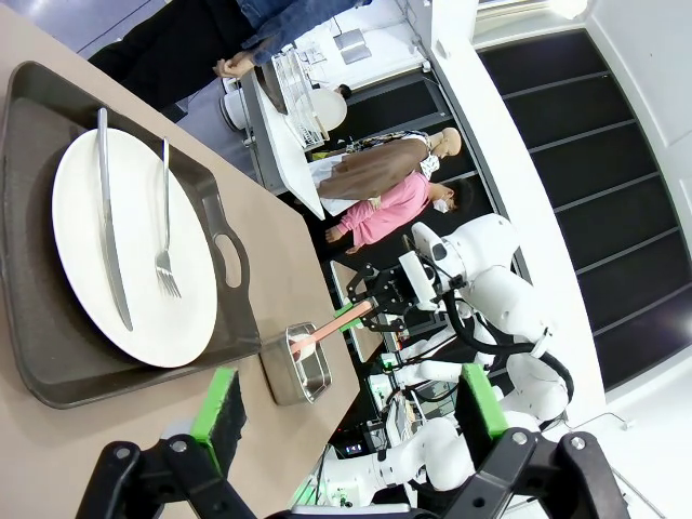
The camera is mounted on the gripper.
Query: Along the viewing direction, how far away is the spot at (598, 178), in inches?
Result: 167.3
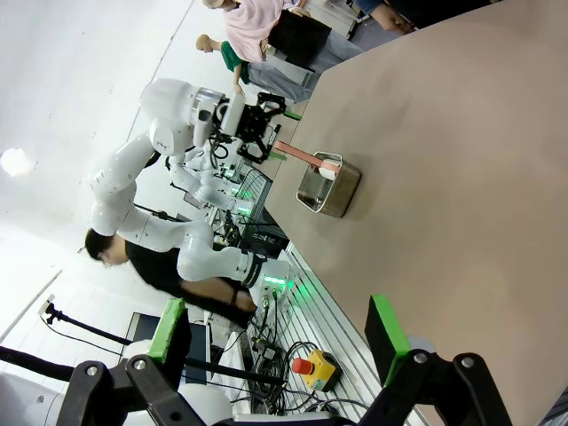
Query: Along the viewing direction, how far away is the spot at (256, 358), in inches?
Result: 43.3
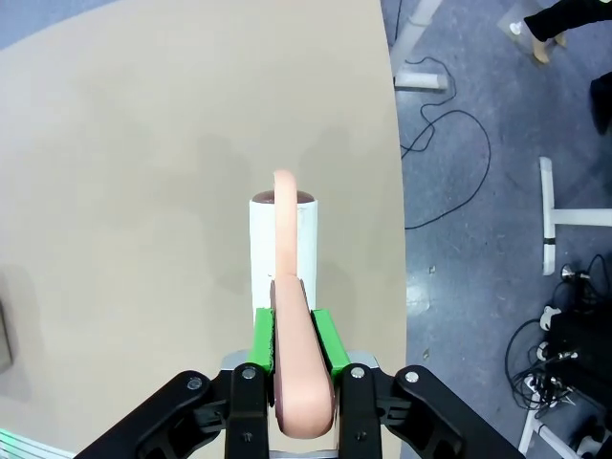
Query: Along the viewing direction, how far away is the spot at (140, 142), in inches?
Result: 12.9
